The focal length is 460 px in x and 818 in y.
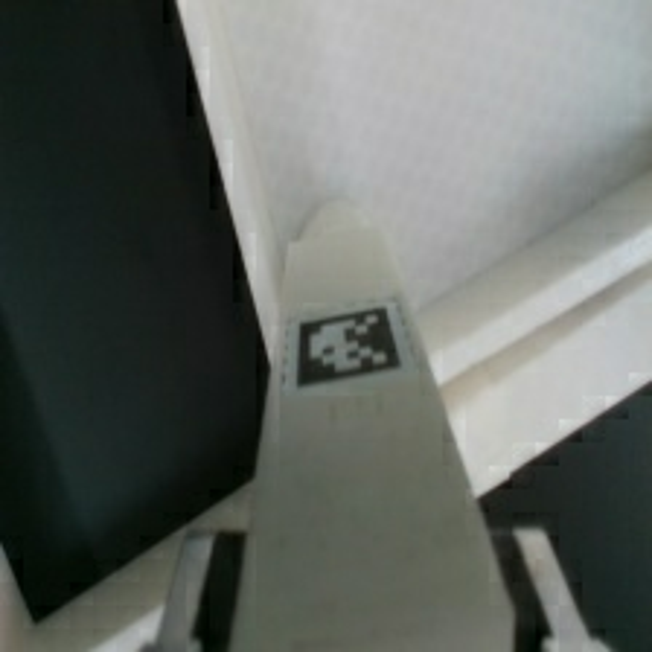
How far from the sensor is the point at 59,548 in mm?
199

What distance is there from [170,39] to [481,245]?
0.121 metres

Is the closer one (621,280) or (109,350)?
(621,280)

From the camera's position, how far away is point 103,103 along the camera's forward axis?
0.545ft

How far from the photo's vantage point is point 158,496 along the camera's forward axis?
7.67 inches

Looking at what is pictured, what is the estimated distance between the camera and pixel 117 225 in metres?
0.174

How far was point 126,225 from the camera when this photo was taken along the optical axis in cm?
17.4

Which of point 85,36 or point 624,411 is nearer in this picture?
point 85,36

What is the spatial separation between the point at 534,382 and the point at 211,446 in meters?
0.125

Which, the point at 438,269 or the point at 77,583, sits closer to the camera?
the point at 438,269

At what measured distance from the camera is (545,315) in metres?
0.154

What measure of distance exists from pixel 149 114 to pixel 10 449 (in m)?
0.101

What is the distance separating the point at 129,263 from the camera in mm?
177

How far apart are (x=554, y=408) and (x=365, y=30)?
0.322 ft

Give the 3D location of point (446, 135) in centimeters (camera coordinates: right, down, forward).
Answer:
(4.2, -3.8, 16.8)

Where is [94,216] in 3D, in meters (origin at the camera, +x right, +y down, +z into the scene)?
(-0.089, -0.022, 0.174)

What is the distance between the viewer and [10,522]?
7.73 inches

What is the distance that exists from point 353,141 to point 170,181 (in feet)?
0.225

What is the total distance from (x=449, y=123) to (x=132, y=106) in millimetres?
115

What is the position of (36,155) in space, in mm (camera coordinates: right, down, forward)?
(-108, -34, 169)

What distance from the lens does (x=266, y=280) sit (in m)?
0.150
